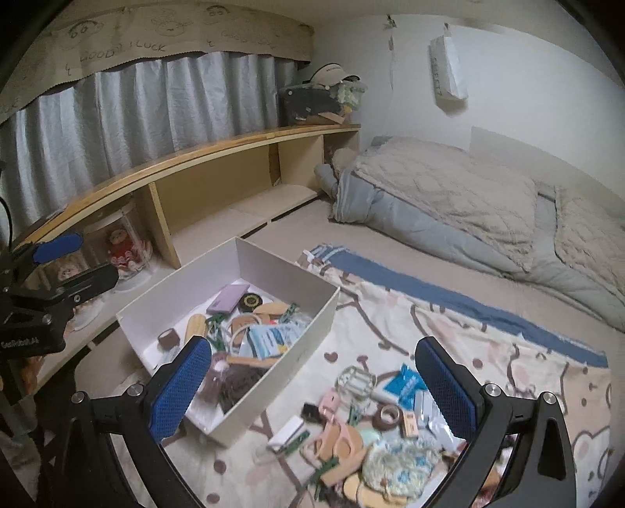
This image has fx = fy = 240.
Query: Say which is more distant from the camera: the spot at [258, 355] or the spot at [447, 193].
Result: the spot at [447, 193]
Query: Determine whether the spot at [199, 231] or the spot at [367, 356] is closer to the camera.
Result: the spot at [367, 356]
Query: Straight-line distance, the spot at [242, 114] to the spot at [199, 231] in cm?
Result: 55.6 centimeters
Query: Estimate the real-world distance between the spot at [292, 320] and the spot at [207, 191]. Use cm.
Result: 64.6 centimeters
